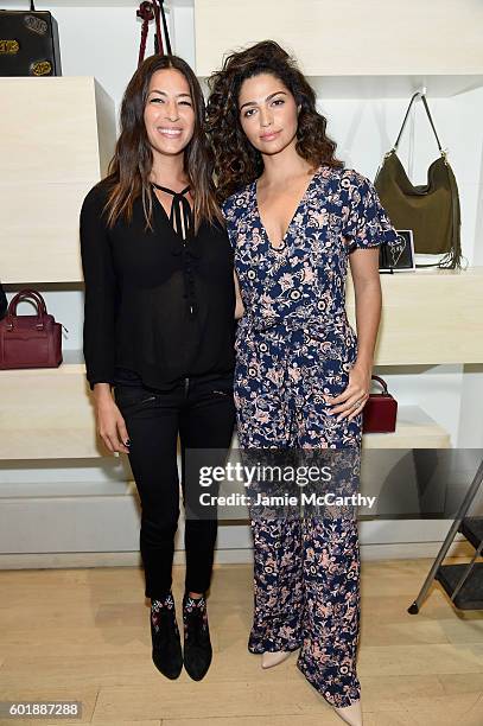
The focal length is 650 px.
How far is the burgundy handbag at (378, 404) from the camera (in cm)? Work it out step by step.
Edge pixels: (377, 375), (373, 433)
Physical size ≈ 23.2 cm
Size in pixels = √((377 - 373)² + (433 - 375)²) = 58 px
Distance from the camera = focal length · physical size / size in pixels = 650 · 23.2 / 58 = 260.0 cm
